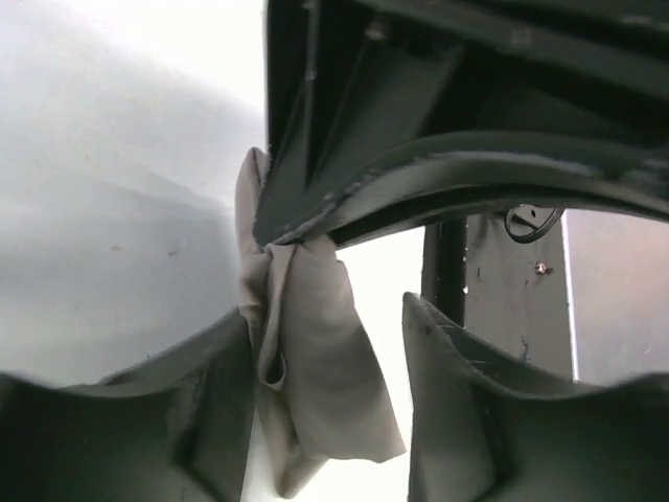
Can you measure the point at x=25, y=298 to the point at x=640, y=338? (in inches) 18.3 inches.
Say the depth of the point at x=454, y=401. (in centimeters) 8.4 centimeters.
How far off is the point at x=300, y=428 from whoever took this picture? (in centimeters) 13.4 centimeters.
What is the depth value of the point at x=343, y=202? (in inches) 3.6 inches.
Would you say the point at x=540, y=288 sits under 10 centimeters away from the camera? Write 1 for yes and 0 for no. 0
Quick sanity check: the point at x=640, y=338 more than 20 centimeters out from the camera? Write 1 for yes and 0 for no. 1
